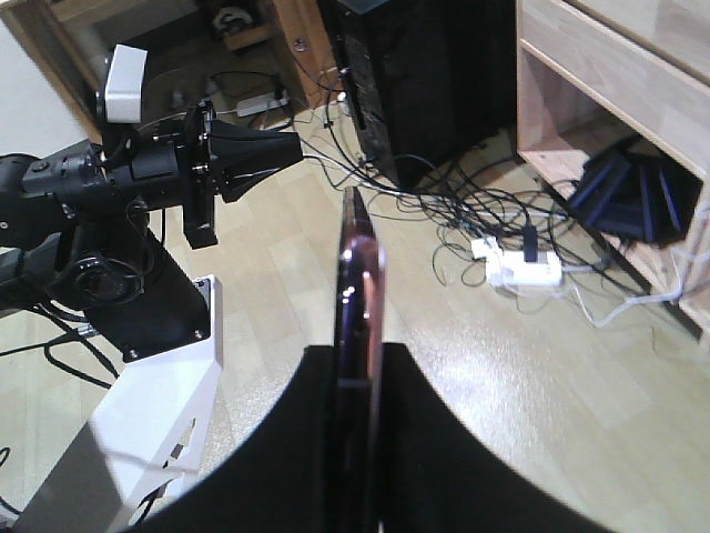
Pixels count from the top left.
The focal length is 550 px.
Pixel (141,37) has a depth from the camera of 253 cm.
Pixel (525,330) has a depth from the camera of 128 cm.
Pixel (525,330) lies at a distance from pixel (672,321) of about 31 cm.
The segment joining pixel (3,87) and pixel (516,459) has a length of 193 cm.
